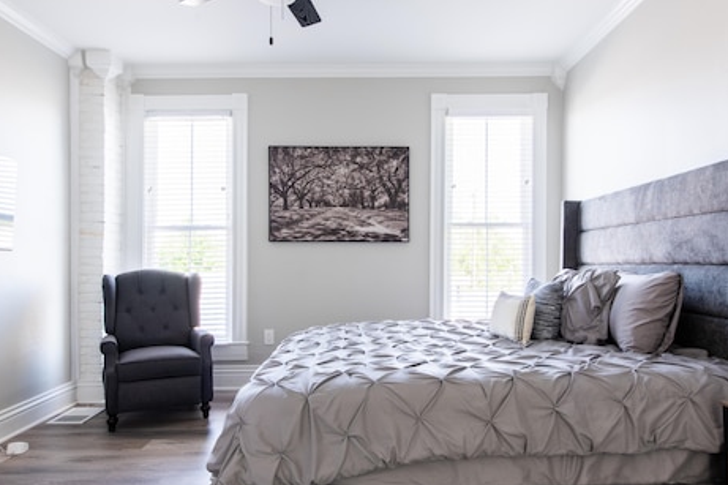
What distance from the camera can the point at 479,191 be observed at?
4.53 meters

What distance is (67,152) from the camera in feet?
13.6

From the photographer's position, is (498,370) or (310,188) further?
(310,188)

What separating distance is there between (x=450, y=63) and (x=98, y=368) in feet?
12.9

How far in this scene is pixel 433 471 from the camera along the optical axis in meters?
1.83

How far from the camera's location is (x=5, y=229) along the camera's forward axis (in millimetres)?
3291

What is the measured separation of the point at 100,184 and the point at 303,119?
1.79 meters

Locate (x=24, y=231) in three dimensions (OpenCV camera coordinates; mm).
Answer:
(-2419, -77, 3585)

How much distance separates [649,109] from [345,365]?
8.19 ft

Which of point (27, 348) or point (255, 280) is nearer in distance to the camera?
point (27, 348)

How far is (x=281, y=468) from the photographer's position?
1.74 metres

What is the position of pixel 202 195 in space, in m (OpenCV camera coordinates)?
(-1.43, -0.42, 4.50)

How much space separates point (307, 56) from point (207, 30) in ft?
2.74

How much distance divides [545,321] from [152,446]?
250cm

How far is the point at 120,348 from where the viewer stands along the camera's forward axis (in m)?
3.88

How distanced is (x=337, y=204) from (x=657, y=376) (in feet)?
9.77

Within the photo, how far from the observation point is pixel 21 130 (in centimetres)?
358

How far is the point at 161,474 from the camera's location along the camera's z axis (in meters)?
2.70

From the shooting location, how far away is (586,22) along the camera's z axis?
3725 mm

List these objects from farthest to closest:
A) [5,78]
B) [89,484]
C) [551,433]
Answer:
[5,78] → [89,484] → [551,433]

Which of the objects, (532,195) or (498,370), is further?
(532,195)

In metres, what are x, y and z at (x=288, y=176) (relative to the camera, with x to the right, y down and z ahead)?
(-0.67, -0.58, 4.45)

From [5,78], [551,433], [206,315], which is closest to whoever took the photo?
[551,433]
